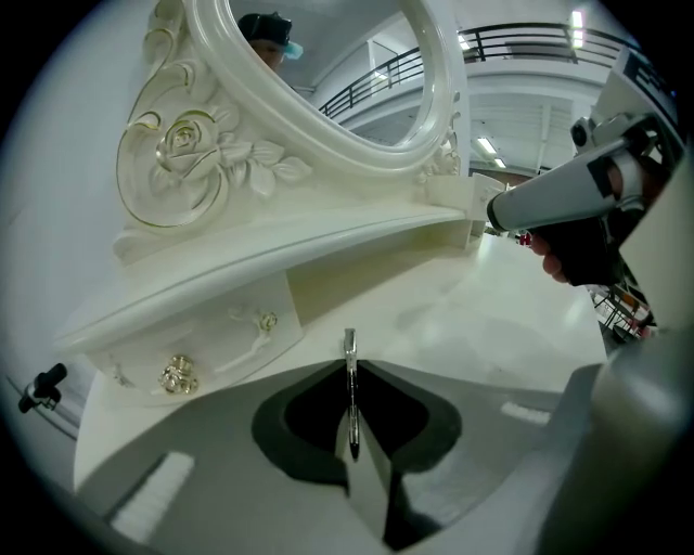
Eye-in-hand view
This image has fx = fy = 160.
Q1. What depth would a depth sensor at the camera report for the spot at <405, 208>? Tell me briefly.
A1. 23 cm or so.

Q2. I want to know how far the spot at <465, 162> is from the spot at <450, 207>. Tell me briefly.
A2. Around 50 cm.

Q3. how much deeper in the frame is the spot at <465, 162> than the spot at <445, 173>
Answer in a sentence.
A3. The gap is 17 cm.

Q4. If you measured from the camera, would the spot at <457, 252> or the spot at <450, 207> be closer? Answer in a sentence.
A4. The nearer one is the spot at <450, 207>.

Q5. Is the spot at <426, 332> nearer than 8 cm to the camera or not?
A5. no

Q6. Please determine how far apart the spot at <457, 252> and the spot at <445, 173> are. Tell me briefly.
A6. About 20 cm, straight-line.

